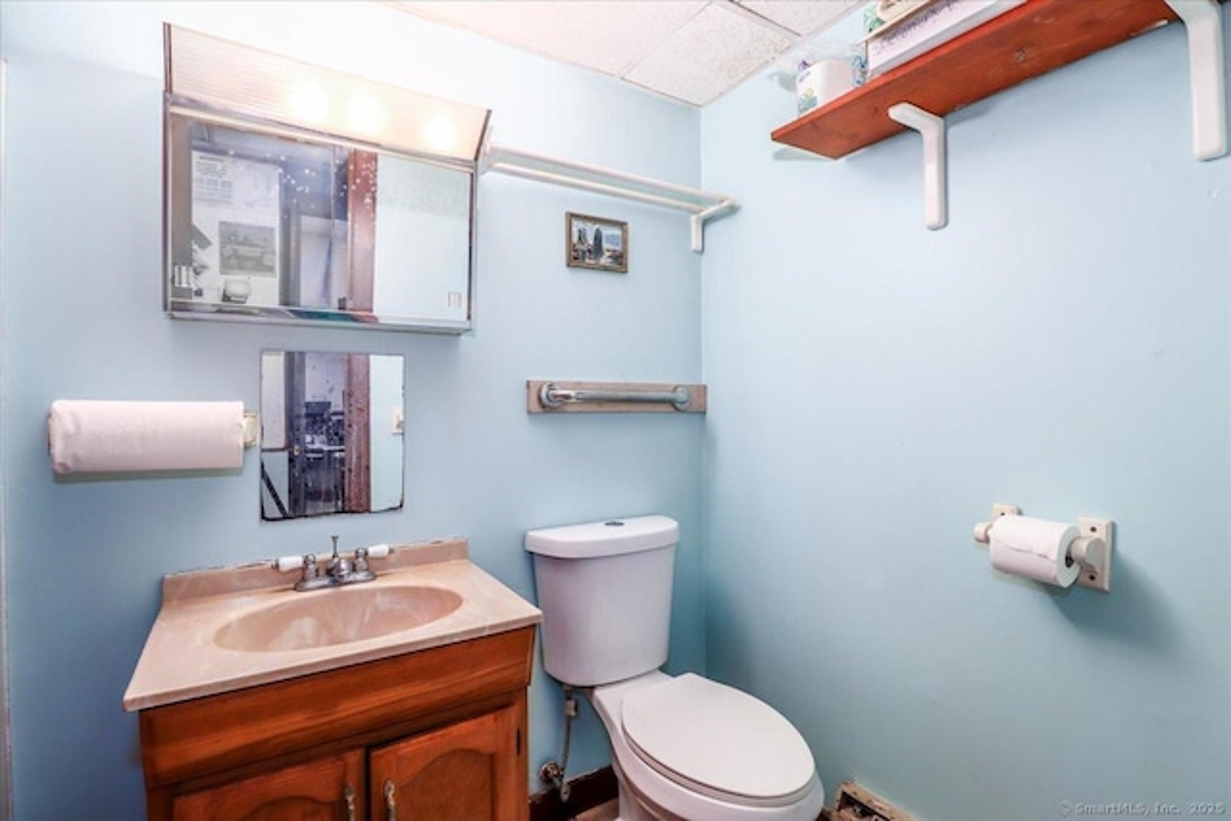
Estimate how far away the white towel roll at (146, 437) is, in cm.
111.7
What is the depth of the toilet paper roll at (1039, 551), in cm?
106.5
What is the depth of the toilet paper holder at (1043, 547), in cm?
106.8
